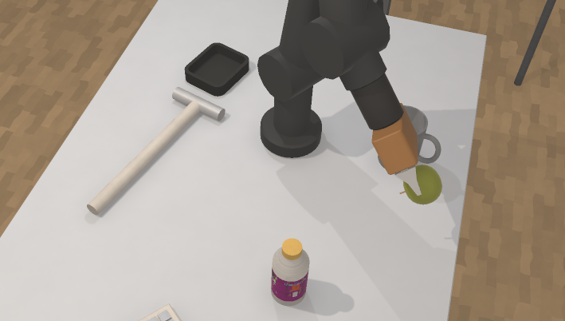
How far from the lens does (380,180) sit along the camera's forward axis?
125.4cm

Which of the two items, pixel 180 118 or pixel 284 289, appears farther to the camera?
pixel 180 118

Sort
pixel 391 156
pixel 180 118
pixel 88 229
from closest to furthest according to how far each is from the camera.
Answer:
pixel 391 156, pixel 88 229, pixel 180 118

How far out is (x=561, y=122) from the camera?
2.454m

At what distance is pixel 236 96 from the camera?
138.2cm

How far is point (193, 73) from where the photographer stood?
4.649ft

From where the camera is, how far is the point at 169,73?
4.649 feet

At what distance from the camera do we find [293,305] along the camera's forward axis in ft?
3.546

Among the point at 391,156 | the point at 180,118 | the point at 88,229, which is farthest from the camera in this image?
the point at 180,118

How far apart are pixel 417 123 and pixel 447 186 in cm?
12.8

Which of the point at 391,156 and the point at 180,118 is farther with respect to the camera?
the point at 180,118

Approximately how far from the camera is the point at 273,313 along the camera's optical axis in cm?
107.1

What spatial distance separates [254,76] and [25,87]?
136.6 centimetres

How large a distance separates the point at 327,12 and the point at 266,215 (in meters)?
0.395

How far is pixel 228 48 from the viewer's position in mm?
1436

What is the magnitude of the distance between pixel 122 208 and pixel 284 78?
1.193ft

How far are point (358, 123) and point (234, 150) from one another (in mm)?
253

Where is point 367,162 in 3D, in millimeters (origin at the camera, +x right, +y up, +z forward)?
(161, -4, 1280)

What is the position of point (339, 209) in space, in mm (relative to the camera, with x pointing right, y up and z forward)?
(102, -87, 1207)

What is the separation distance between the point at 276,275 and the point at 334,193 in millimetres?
253

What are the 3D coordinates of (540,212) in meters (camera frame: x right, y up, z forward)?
(0.832, -0.166, 2.189)

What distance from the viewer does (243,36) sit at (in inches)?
59.21
